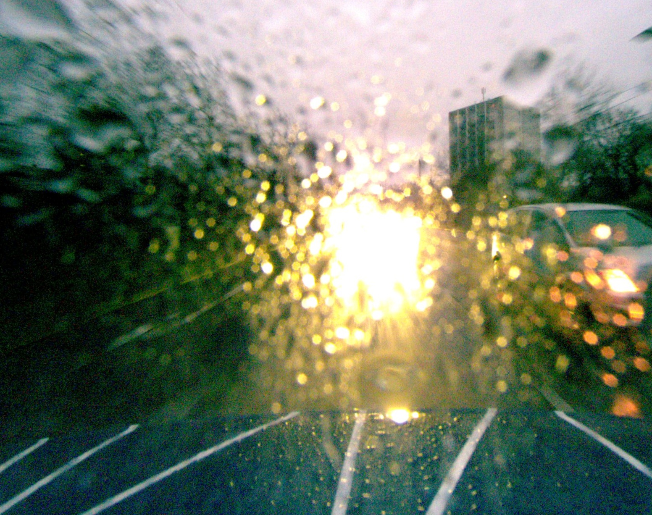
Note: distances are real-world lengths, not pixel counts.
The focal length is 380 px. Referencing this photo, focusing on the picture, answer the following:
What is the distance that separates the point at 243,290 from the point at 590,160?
49932mm

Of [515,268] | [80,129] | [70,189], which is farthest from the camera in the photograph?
[80,129]

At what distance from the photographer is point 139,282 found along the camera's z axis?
9.96 metres

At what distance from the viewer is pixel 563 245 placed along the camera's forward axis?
6506 millimetres

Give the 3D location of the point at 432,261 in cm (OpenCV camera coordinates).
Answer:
(370, 14, 1293)

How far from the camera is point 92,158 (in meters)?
15.7

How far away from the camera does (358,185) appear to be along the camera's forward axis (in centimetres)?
5988

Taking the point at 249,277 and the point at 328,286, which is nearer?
the point at 328,286

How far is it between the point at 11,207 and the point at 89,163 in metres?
2.50

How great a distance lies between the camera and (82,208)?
1505 centimetres

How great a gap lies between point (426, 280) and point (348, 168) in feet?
175

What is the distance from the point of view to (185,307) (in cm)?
781

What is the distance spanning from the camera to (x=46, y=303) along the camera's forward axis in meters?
8.13

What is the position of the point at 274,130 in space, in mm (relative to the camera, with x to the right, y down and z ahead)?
(-3819, -9559, 28485)

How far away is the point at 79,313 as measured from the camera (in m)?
7.34

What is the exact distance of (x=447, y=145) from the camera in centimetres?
3309

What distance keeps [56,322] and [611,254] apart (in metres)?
8.63

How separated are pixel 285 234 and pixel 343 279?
59.1 ft

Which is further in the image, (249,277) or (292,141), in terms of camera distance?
(292,141)

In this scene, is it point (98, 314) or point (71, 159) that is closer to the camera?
point (98, 314)

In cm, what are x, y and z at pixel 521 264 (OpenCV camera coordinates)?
(314, 11, 588)

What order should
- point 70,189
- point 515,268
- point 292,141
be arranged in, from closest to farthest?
point 515,268, point 70,189, point 292,141

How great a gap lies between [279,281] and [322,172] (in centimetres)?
4913
